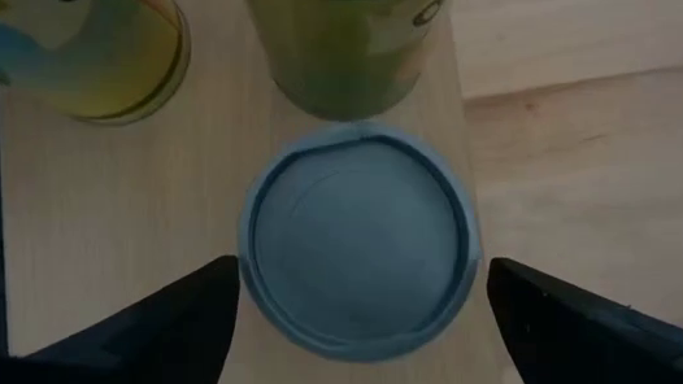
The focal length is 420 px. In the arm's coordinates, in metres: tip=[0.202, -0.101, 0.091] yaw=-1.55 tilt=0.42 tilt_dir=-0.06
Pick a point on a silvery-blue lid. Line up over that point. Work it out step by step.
Silvery-blue lid: at (359, 244)
Spot straight below the gripper: (368, 278)
Error right in the image ≈ -0.002 m
Error up in the image ≈ 0.009 m
Image right, in the arm's axes = (cos(yaw), sin(yaw)) = (cos(-1.55), sin(-1.55)) = (0.021, -1.000)
Image up, in the arm's axes = (-sin(yaw), cos(yaw)) = (1.000, 0.021)
Move = error right * image right + error up * image up = -0.002 * (0.021, -1.000) + 0.009 * (1.000, 0.021) = (0.009, 0.002) m
Goal = tip + move = (0.202, -0.101) + (0.009, 0.002) = (0.211, -0.099) m
Length of the move = sqrt(0.009^2 + 0.002^2) = 0.009 m
Lined up before the move (within 0.02 m)? 0.009 < 0.02, so yes
